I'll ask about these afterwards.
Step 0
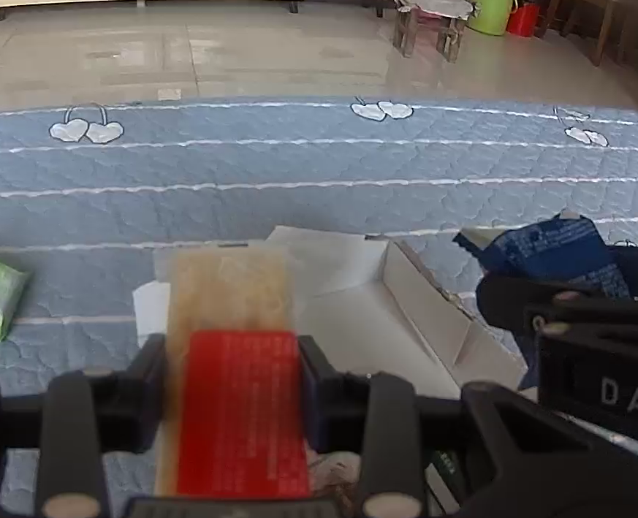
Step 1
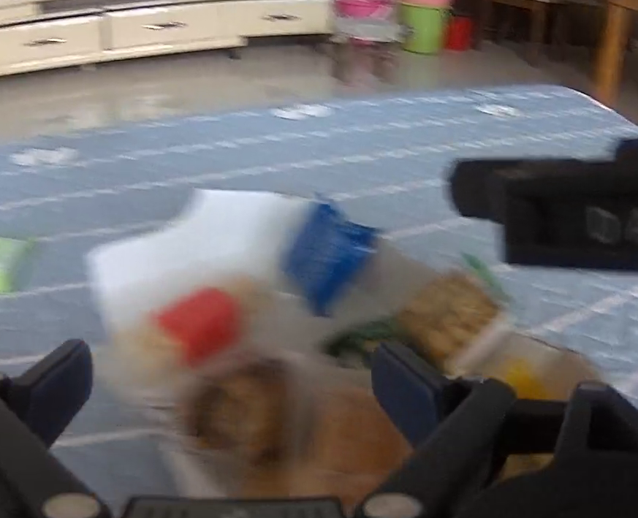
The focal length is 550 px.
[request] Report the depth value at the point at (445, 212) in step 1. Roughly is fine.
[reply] 43 centimetres
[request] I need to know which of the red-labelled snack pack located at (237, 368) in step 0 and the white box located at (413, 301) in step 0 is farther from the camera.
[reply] the white box
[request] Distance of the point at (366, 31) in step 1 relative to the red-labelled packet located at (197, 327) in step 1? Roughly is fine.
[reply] 202 centimetres
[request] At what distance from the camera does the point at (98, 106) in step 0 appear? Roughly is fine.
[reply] 45 centimetres
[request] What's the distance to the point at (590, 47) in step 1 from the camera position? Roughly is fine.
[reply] 300 centimetres
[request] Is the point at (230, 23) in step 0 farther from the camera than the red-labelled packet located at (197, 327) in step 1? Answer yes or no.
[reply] yes
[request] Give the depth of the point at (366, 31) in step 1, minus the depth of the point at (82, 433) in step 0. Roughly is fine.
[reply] 196 centimetres
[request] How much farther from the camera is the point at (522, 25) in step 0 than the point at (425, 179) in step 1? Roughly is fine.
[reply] 207 centimetres
